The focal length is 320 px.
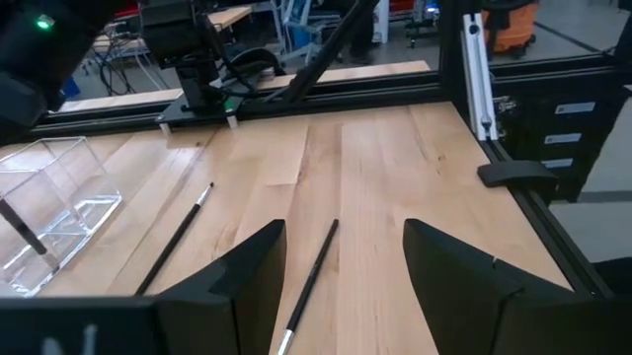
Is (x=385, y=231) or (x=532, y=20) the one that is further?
(x=532, y=20)

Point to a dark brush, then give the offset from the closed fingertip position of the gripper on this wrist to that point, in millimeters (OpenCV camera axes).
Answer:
(311, 276), offset (-15, 51, 125)

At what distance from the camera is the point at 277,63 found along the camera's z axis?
0.622 metres

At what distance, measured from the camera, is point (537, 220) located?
24.7 cm

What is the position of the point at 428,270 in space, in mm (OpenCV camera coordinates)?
(30, 25, 87)

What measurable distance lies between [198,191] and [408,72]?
34.4cm

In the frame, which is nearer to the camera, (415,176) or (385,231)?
(385,231)

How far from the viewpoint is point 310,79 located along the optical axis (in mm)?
436

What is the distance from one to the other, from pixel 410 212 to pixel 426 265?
0.636 ft

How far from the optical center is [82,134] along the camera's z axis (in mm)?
512

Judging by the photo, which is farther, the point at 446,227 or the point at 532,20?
the point at 532,20

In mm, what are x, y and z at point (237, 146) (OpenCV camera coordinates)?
(-105, -44, 414)

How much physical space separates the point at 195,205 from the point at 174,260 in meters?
0.068

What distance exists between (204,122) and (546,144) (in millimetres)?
489

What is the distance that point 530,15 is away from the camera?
2.649 metres

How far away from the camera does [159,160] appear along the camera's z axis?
0.414 meters

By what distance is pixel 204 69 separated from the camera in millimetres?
446

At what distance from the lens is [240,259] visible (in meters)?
0.074
